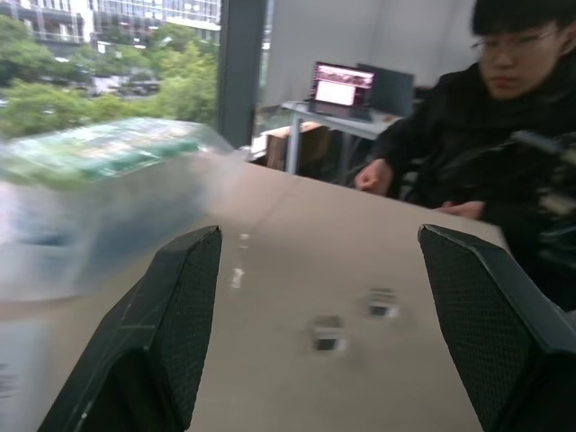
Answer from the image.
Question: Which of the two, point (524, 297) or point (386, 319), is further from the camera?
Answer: point (386, 319)

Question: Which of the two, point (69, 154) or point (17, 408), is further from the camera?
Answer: point (69, 154)

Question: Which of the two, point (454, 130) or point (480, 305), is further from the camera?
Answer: point (454, 130)

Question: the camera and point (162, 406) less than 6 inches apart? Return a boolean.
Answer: true

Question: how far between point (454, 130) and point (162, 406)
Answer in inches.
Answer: 37.8 inches

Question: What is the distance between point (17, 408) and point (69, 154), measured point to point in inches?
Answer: 9.1 inches

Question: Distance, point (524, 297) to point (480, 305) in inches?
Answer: 0.4 inches

